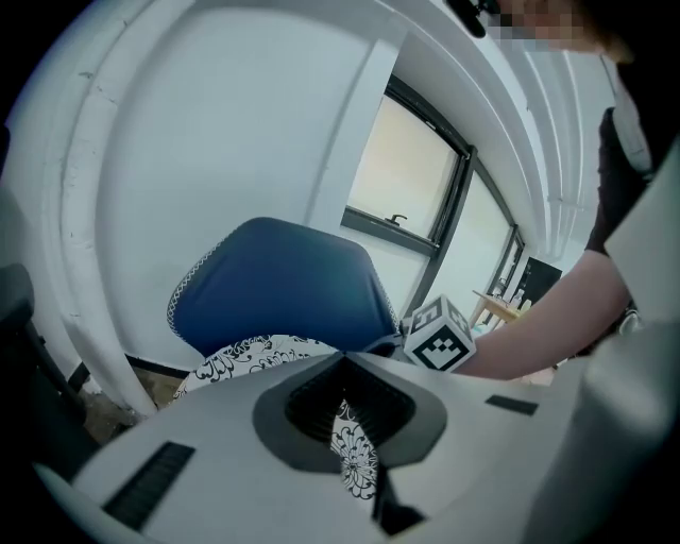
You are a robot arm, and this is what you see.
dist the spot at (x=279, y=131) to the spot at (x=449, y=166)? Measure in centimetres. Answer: 120 cm
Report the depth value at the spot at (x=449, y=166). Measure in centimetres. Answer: 92 cm
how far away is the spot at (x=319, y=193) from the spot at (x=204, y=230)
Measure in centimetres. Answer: 35 cm
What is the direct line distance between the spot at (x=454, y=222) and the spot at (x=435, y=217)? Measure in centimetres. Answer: 14 cm
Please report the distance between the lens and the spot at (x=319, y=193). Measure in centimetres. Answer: 43 cm
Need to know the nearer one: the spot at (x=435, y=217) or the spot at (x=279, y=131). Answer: The spot at (x=279, y=131)
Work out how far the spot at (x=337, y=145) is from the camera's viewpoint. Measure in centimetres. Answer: 39 cm
